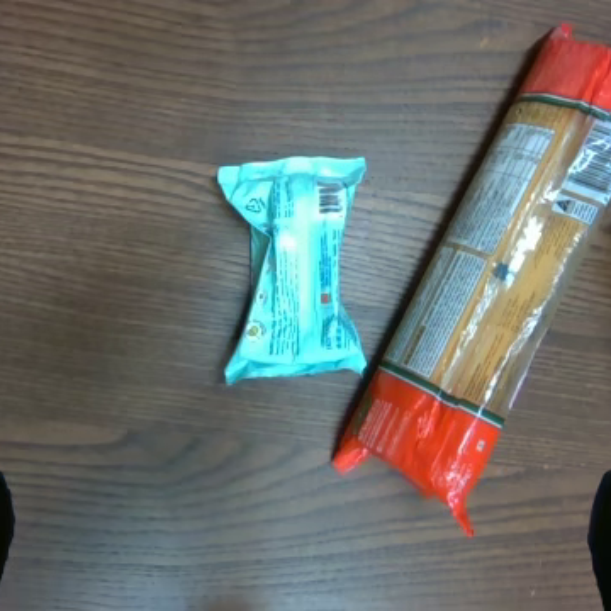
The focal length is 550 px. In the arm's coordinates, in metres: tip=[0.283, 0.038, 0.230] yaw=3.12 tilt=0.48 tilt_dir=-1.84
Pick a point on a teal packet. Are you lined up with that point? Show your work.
Teal packet: pixel (292, 194)
Spot straight below the gripper: (241, 369)
Gap right in the image ≈ 0.026 m
Gap up in the image ≈ 0.097 m
Image right, in the arm's axes = (cos(yaw), sin(yaw)) = (cos(3.12), sin(3.12)) = (-1.000, 0.022)
Image up, in the arm's axes = (-sin(yaw), cos(yaw)) = (-0.022, -1.000)
Move = gap right × image right + gap up × image up = 0.026 × (-1.000, 0.022) + 0.097 × (-0.022, -1.000) = (-0.028, -0.096) m
New position = tip + move = (0.283, 0.038) + (-0.028, -0.096) = (0.255, -0.058) m
Distance to move = √((-0.028)² + (-0.096)²) = 0.100 m
Lined up (within 0.02 m)? 0.100 ≥ 0.02, so no
